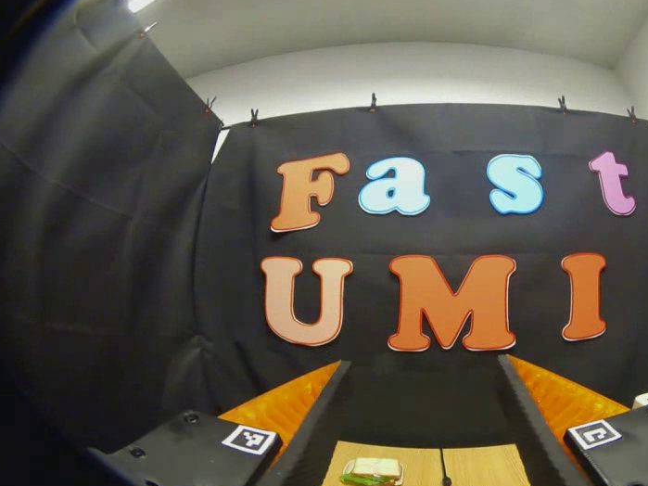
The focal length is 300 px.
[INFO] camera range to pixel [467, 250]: 0.765 m
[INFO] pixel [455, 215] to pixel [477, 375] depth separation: 0.141 m
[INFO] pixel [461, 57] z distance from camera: 1.808 m
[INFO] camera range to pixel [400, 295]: 0.805 m
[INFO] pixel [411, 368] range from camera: 0.747 m
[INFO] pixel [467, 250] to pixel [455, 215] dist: 0.131 m
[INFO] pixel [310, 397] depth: 0.113 m
